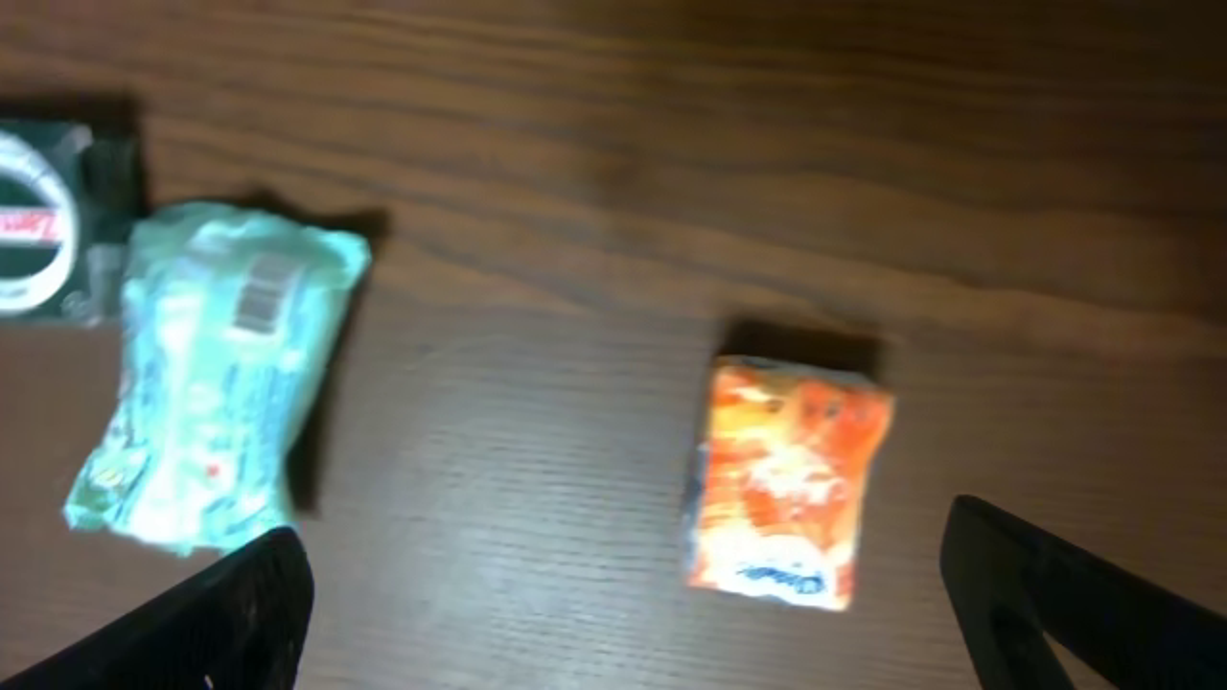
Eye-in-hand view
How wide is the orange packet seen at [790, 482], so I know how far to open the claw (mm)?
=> 50 millimeters
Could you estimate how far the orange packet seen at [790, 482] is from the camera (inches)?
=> 7.3 inches
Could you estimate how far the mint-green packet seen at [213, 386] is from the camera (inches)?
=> 7.5 inches
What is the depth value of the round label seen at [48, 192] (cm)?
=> 18.9 centimeters
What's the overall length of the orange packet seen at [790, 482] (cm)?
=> 7.2 centimeters
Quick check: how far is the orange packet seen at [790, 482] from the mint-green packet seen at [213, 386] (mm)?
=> 178 millimeters
